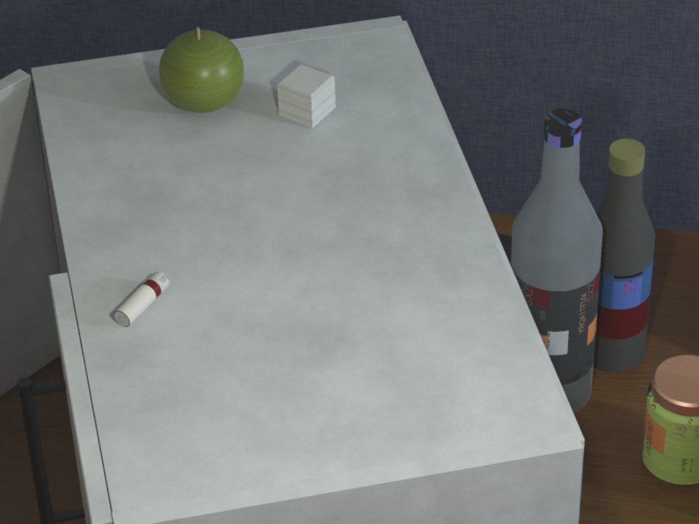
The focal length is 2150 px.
### Need the farther of the bottle near (561, 257) and pixel (467, 323) from the camera. Reply in plain English.
That would be the bottle near (561, 257).

### Measure the straight-line distance from the battery near (141, 298) to pixel (673, 360). Reply in plain English.
Around 0.50 meters.

### Depth of the cube near (306, 95) from the viewer? Reply in plain English.
I'd estimate 1.69 meters.

